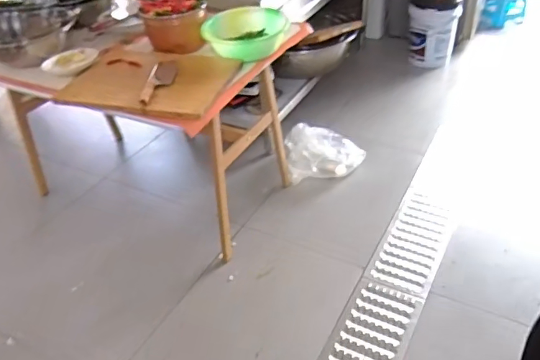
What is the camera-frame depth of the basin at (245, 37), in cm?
167.6
